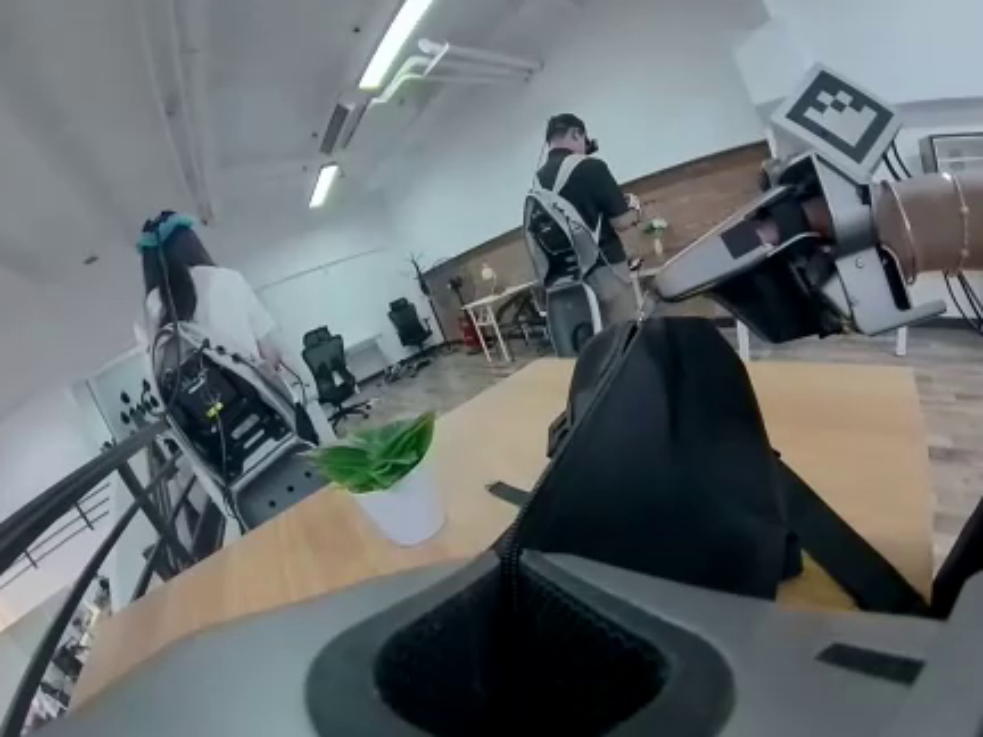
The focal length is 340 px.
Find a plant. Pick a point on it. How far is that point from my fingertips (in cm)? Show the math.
Where the fingertips would meet: at (525, 546), depth ≈ 11.0 cm
Plant: at (372, 460), depth ≈ 35.1 cm
Ahead = object depth - fingertip depth = 35.1 - 11.0 = 24.1 cm
Right of the fingertips ≈ -14.7 cm
Down from the fingertips ≈ 2.4 cm
Total distance = √(ahead² + right² + down²) = √(24.1² + (-14.7)² + 2.4²) = 28.3 cm
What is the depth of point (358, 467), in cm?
34.2
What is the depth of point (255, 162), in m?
3.307
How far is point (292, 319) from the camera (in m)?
4.997
